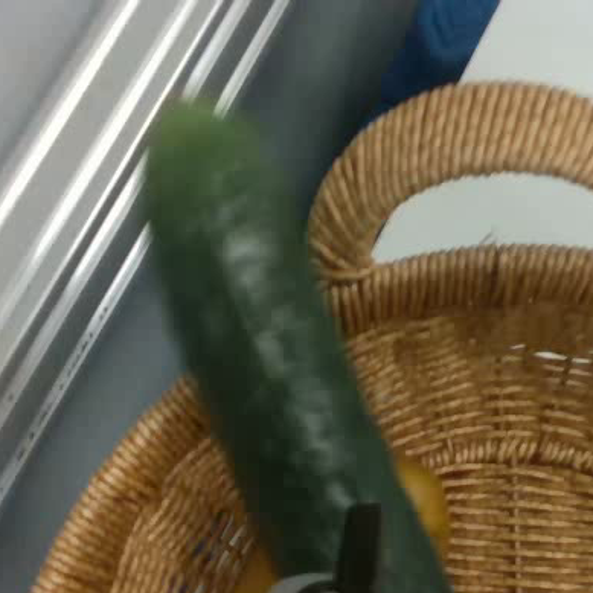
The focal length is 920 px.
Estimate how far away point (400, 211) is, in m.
0.357
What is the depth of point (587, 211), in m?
0.352
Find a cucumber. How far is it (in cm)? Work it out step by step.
Position in the image: (255, 328)
Endpoints: (209, 409), (343, 355)
Apparent size = √((343 - 209)² + (409 - 355)²) = 144 px
True size ≈ 3.5 cm
Depth = focal length · true size / apparent size = 920 · 3.5 / 144 = 22.4 cm
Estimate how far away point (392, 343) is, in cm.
28.9
